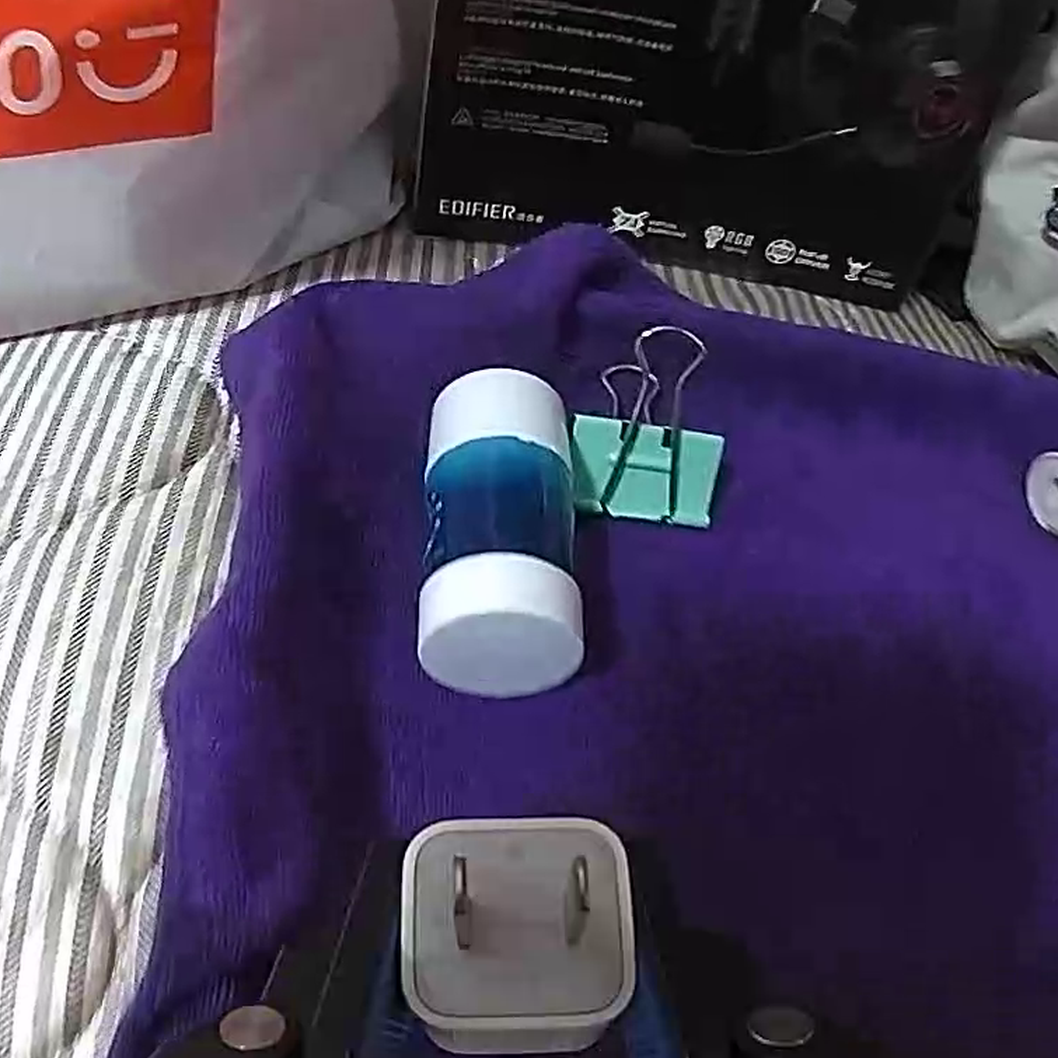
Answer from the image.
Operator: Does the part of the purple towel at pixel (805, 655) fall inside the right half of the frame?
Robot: Yes
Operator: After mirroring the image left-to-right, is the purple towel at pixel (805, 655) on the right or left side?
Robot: Left
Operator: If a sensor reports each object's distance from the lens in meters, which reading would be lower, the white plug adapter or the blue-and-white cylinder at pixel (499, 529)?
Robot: The white plug adapter
